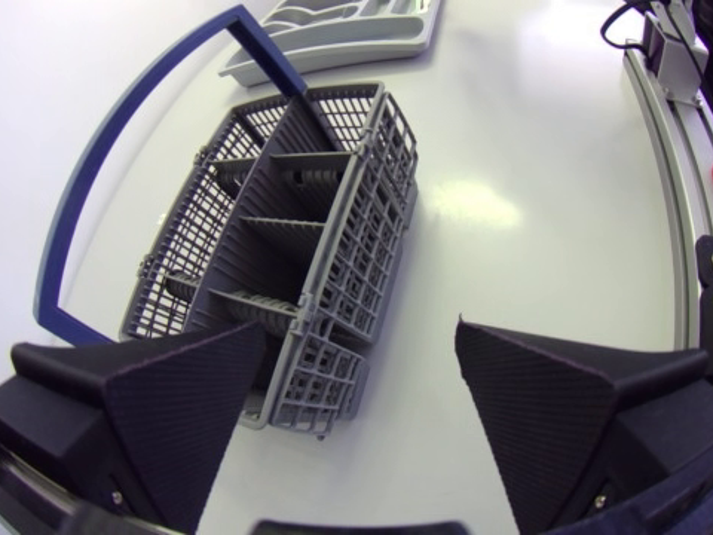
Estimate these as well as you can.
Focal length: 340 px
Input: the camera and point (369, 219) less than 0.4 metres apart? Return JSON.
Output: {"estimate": true}
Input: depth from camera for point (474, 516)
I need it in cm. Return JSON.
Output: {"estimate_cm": 17.7}
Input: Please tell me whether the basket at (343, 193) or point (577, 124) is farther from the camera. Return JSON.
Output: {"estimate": "point (577, 124)"}
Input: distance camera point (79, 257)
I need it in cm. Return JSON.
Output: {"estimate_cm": 52.9}
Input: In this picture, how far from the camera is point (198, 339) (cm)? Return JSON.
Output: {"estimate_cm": 6.9}
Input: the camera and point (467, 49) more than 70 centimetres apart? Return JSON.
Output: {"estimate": false}
